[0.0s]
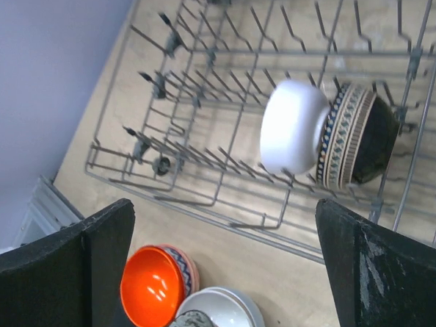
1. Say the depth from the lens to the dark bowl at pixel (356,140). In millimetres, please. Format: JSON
{"result_mm": 285}
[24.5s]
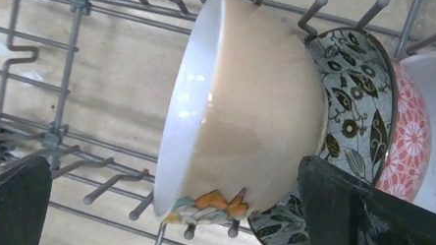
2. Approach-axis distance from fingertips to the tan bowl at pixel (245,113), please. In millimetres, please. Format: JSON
{"result_mm": 19}
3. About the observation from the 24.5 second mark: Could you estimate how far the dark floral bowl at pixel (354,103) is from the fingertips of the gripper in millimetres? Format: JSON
{"result_mm": 77}
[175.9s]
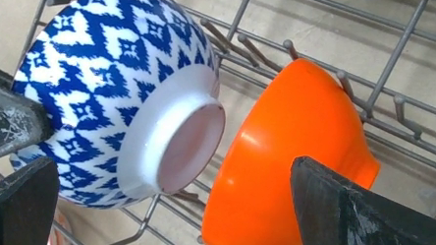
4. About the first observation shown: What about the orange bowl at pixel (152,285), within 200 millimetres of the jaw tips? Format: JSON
{"result": false}
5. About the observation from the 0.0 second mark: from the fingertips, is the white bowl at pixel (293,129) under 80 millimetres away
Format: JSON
{"result": false}
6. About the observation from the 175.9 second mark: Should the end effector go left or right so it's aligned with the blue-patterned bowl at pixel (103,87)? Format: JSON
{"result": "left"}
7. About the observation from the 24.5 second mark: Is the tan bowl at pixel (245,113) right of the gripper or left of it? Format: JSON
{"result": "right"}
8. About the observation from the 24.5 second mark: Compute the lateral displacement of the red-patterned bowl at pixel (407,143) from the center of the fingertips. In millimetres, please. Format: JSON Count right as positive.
{"right_mm": 91}
